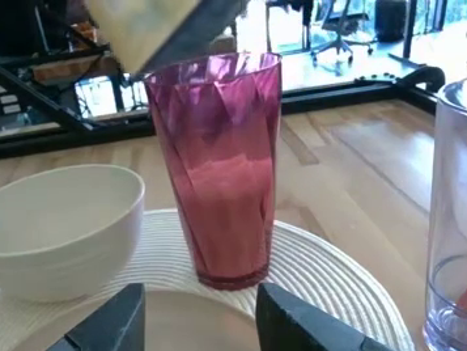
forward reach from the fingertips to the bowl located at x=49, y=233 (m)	0.28
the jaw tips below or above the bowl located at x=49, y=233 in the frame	below
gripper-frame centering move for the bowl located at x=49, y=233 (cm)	left by 13, then down by 9
